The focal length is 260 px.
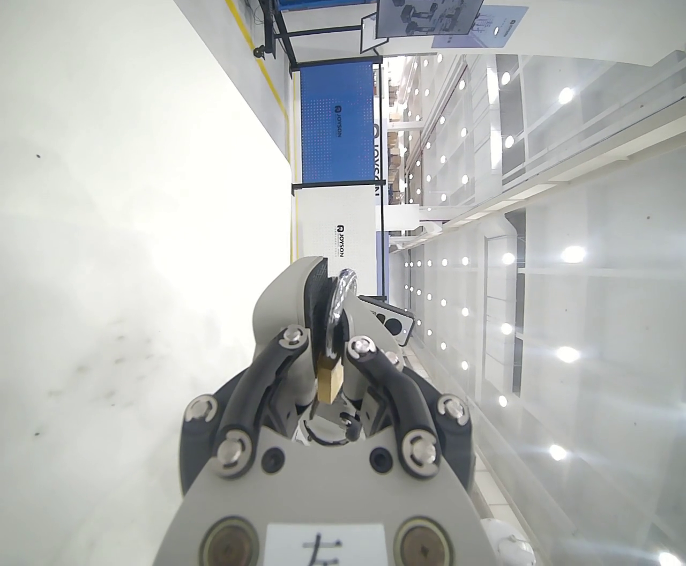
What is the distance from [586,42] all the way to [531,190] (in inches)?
179.04

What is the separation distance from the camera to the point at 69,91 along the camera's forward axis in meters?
0.14

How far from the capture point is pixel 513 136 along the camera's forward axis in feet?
19.89

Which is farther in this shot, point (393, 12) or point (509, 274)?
point (509, 274)

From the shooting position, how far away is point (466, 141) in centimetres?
701.2

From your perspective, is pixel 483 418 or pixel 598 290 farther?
pixel 483 418

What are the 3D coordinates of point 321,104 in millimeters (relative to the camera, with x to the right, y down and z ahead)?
(-142, -2144, 3007)

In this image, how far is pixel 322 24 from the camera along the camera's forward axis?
7.909 ft

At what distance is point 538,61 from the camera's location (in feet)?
17.01

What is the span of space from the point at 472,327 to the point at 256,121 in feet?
28.04

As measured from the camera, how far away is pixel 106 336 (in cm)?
18.2

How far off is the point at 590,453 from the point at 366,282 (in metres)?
6.14

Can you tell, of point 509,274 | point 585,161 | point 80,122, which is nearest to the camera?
point 80,122

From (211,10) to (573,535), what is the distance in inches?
386.49

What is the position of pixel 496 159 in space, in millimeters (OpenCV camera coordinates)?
(4201, -3196, 6400)

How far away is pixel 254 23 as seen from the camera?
1928 mm

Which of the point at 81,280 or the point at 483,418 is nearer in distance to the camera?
the point at 81,280

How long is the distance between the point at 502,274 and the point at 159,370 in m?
8.35

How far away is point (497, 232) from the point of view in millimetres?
7134

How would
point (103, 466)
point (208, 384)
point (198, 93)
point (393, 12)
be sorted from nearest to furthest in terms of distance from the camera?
1. point (103, 466)
2. point (198, 93)
3. point (208, 384)
4. point (393, 12)

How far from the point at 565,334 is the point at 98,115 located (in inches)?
303.66

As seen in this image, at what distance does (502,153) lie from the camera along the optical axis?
20.904 ft

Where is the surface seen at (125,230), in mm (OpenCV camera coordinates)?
(-165, -42, 196)
